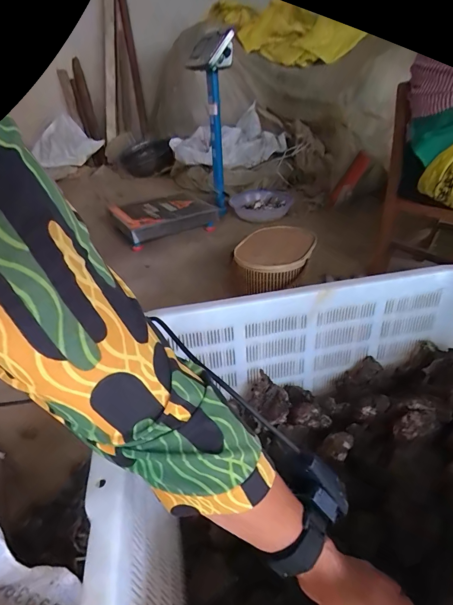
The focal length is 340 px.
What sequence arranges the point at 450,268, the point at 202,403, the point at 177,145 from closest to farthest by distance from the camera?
the point at 202,403 → the point at 450,268 → the point at 177,145

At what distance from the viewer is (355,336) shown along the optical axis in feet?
2.024

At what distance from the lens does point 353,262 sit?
1.285m

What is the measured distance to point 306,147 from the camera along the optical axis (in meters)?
1.899

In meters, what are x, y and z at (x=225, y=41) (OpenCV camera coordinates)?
(-0.002, -0.947, 1.226)

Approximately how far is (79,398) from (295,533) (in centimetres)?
21.0

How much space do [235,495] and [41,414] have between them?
2.019 feet

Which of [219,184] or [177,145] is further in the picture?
[177,145]

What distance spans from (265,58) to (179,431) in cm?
239.6

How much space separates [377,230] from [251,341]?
751mm

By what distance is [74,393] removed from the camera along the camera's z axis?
0.181m

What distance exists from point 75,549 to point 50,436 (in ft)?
0.906

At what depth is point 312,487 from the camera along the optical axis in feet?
0.974

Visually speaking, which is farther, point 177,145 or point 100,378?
point 177,145

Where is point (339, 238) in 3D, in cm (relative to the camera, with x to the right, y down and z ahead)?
(43.9, -24.9, 131.0)

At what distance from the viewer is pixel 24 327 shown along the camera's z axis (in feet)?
0.529

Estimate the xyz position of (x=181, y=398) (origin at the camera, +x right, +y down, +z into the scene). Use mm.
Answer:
(-30, 63, 221)

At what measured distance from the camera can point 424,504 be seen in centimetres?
42.8

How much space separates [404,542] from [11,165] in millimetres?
552

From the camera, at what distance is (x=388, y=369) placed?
25.08 inches

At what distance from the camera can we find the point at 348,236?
1.260 metres

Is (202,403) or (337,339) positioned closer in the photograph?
(202,403)

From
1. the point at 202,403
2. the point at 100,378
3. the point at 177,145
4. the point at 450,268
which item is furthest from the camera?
the point at 177,145
